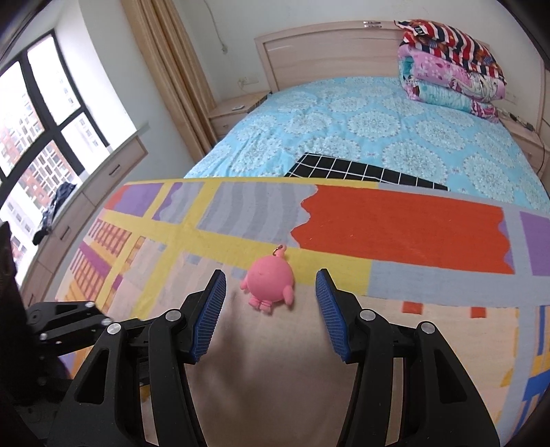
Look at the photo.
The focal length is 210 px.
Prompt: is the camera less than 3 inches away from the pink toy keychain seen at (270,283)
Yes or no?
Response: no

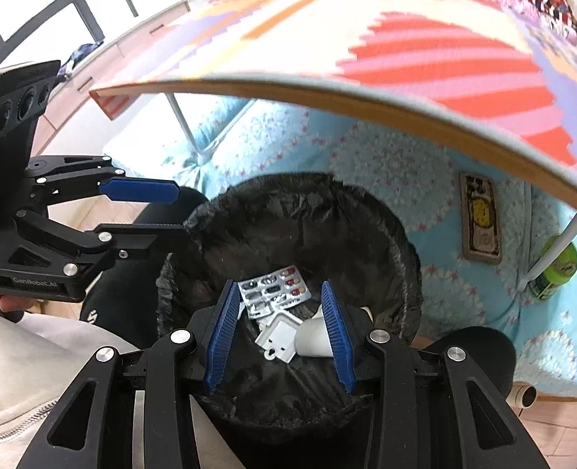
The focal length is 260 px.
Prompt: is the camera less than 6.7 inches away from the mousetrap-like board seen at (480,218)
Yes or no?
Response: no

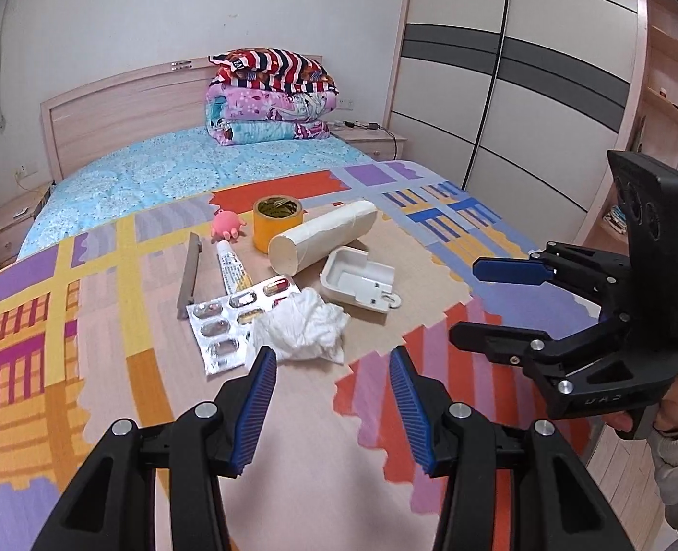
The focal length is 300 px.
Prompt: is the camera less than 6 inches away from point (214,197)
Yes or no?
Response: no

